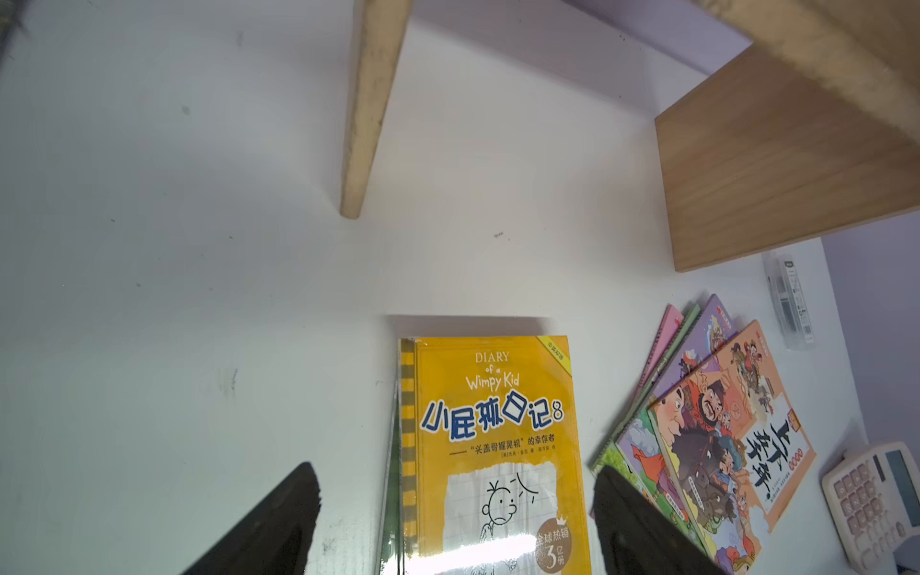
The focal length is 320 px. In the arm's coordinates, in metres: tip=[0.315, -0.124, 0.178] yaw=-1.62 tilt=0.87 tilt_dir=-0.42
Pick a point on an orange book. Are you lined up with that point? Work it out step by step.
Orange book: pixel (732, 427)
Where the gripper would land if lowered vertically: (371, 439)
Offset right in the image ≈ 0.395 m
Offset up in the image ≈ -0.002 m
Image right, in the arm's axes = (cos(yaw), sin(yaw)) = (cos(-1.62), sin(-1.62)) = (-0.049, -0.999)
Image up, in the arm's axes = (-sin(yaw), cos(yaw)) = (0.999, -0.049)
Move = offset right × image right + offset up × image up = 0.395 × (-0.049, -0.999) + (-0.002) × (0.999, -0.049) = (-0.021, -0.395) m
Goal = tip + move = (0.315, -0.124) + (-0.021, -0.395) = (0.294, -0.519) m
Distance to move = √((-0.021)² + (-0.395)²) = 0.396 m
Lined up (within 0.02 m)? 0.396 ≥ 0.02, so no
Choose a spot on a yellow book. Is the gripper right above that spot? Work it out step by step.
Yellow book: pixel (492, 449)
Where the gripper would land if lowered vertically: (371, 439)
Offset right in the image ≈ 0.079 m
Offset up in the image ≈ -0.007 m
Image right, in the arm's axes = (cos(yaw), sin(yaw)) = (cos(-1.62), sin(-1.62)) = (-0.049, -0.999)
Image up, in the arm's axes = (-sin(yaw), cos(yaw)) = (0.999, -0.049)
Move = offset right × image right + offset up × image up = 0.079 × (-0.049, -0.999) + (-0.007) × (0.999, -0.049) = (-0.011, -0.079) m
Goal = tip + move = (0.315, -0.124) + (-0.011, -0.079) = (0.304, -0.203) m
Distance to move = √((-0.011)² + (-0.079)²) = 0.080 m
Lined up (within 0.02 m)? 0.080 ≥ 0.02, so no
